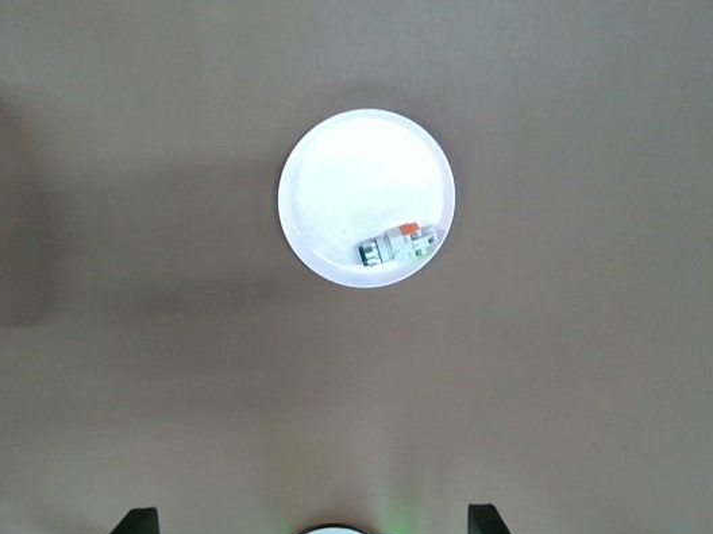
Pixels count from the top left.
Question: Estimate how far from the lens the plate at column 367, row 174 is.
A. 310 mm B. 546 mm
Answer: B

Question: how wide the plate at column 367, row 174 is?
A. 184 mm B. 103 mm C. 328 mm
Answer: A

